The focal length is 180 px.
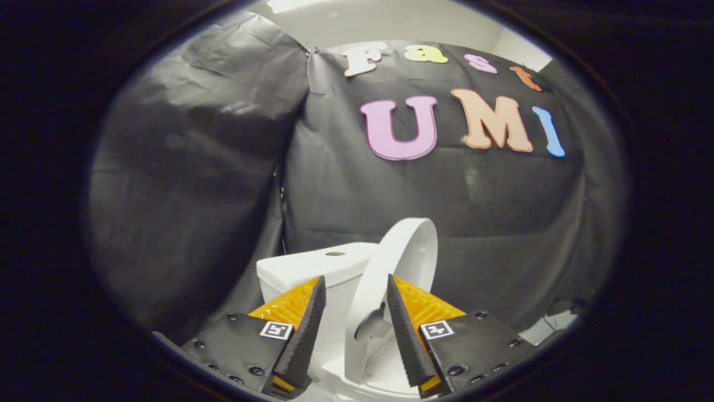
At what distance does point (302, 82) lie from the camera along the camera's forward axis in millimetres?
683

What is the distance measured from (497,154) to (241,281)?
1.04 meters

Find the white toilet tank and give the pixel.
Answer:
(312, 268)

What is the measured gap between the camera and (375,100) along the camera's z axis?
0.67m

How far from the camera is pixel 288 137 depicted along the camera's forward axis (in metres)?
0.74

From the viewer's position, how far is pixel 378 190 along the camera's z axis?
693 mm

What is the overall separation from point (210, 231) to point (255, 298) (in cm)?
28.2

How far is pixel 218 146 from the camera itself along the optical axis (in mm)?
387

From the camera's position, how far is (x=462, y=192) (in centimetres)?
58.7

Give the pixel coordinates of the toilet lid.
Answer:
[390,262]

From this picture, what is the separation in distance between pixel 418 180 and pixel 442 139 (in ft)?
0.68

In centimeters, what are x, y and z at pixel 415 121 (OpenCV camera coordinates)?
(21.9, -39.3, 62.2)

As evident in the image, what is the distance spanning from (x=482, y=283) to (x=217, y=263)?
37.00 inches

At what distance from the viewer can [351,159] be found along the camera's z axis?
2.376 ft

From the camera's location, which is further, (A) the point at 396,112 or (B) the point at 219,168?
(A) the point at 396,112

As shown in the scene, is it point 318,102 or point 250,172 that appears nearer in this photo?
point 250,172

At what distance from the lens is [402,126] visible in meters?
0.64

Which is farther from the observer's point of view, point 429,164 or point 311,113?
point 311,113

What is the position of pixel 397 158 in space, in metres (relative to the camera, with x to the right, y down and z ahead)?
(0.141, -0.215, 0.660)
